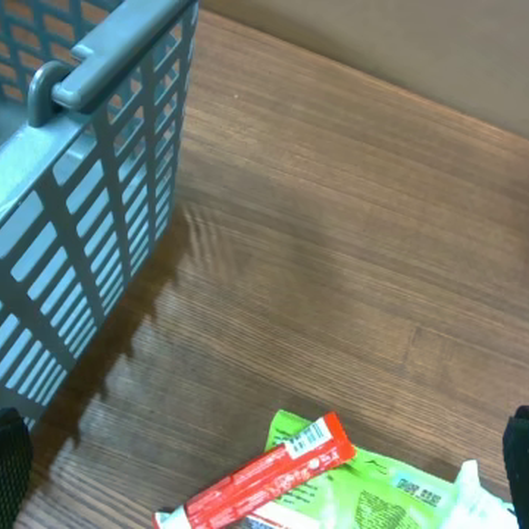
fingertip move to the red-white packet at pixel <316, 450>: right: 1.3 in, down: 7.6 in and forward: 6.9 in
